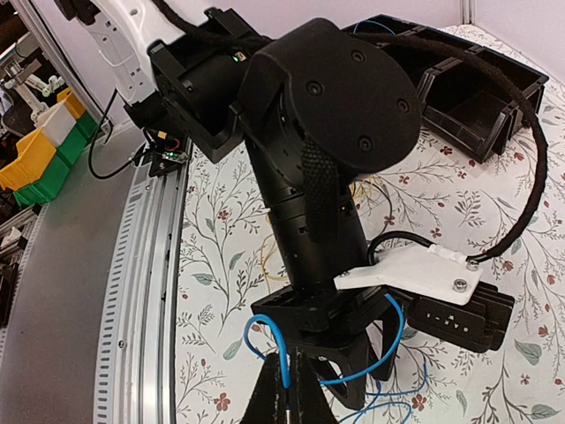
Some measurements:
How far away does the spot at 59,344 sit from the point where this was shot (centimetres)?
34.8 centimeters
From where the camera stands, is the spot at 480,377 or the spot at 453,12 closer?
the spot at 480,377
Give me the depth of the spot at 143,252. (in centimetres)
40.7 centimeters
Kindly provide the distance between the spot at 480,377 and the spot at 255,155. (in centimetres)
26.2 centimeters
Estimate the distance from the camera to the spot at 372,167. (in centimetres)
10.7 centimeters
From this vantage point, how far off is the spot at 297,148 (centimetres)?
12.0 centimeters
Please tell me the depth of the spot at 255,155 as seen from the camera. (in centimetres)
18.7 centimeters
